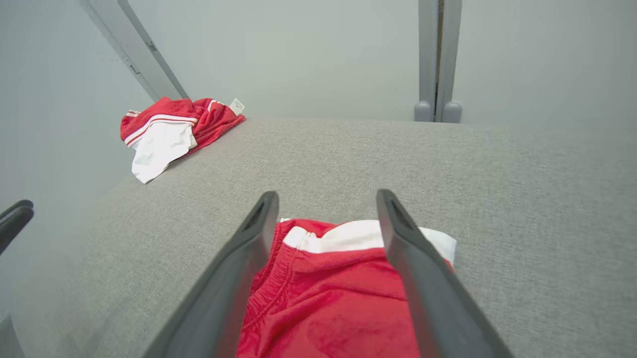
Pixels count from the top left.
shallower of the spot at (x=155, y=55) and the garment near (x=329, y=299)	the garment near (x=329, y=299)
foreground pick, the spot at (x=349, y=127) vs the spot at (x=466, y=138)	the spot at (x=466, y=138)
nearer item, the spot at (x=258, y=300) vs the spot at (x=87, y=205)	the spot at (x=258, y=300)
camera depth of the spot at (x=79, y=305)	11.4 inches
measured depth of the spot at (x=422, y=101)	24.2 inches
